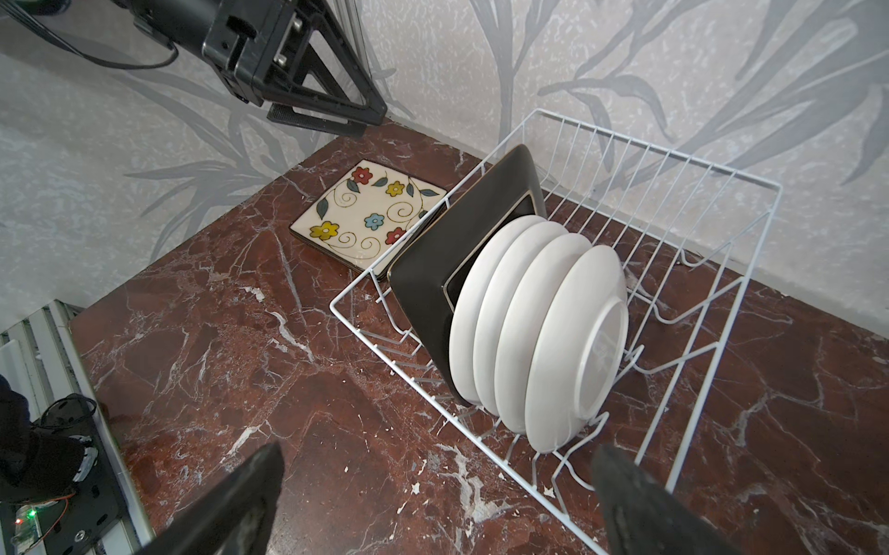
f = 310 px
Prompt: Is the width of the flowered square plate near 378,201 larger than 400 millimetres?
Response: no

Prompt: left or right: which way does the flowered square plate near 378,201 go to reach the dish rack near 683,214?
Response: right

